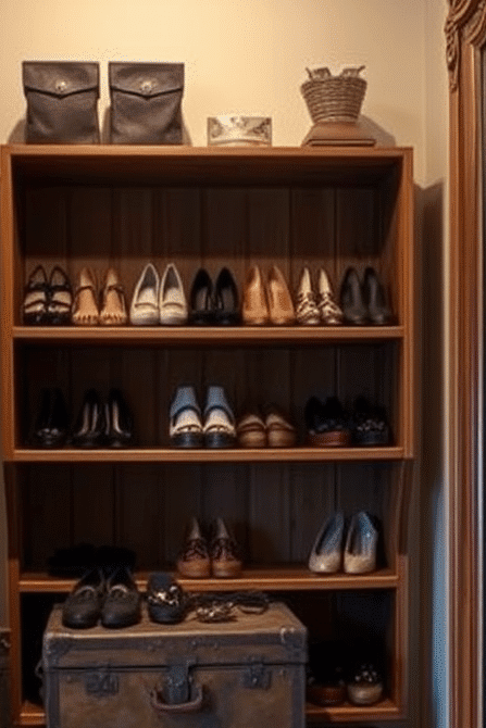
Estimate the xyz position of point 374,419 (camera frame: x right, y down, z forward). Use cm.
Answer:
(31, 13, 277)

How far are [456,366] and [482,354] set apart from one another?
0.17 m

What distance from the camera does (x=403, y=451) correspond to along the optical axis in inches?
104

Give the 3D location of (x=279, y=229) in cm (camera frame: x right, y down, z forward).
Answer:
(9, -33, 299)

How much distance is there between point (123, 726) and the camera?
234cm

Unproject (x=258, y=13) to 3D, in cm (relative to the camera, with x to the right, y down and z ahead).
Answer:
(4, -87, 306)

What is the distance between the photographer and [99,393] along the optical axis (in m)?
2.88

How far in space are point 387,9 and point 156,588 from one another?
5.22 feet

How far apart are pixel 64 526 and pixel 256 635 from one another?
2.37ft

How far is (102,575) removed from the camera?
2647 millimetres

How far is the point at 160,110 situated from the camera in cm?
276

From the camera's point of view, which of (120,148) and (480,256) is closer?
(480,256)

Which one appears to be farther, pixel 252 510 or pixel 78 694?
pixel 252 510

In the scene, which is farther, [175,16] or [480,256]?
[175,16]

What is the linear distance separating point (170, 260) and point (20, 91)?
56cm

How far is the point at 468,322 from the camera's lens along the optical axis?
7.38 ft

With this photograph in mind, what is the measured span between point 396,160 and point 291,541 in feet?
3.14

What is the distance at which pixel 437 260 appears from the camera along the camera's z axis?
2.80 metres

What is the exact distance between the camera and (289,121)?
3038 millimetres

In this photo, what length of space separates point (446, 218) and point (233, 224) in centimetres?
58

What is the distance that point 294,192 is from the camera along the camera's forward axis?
2.99 m
